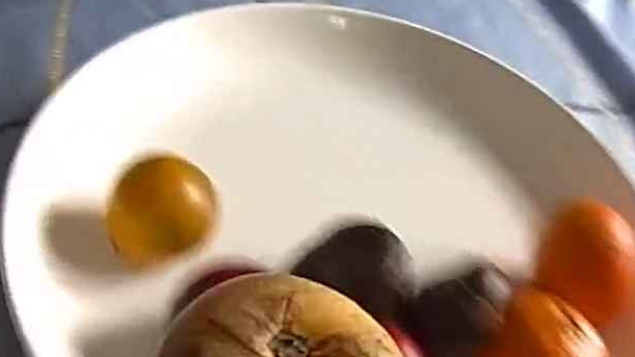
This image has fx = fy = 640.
Left/right direction to push the small yellow fruit at 162,206 to the wide white ceramic plate at 341,88: right.
the depth move for the wide white ceramic plate at 341,88 to reach the small yellow fruit at 162,206, relative to the camera, is closer
the on-screen vertical direction for getting the wide white ceramic plate at 341,88 to the small yellow fruit at 162,206 is down
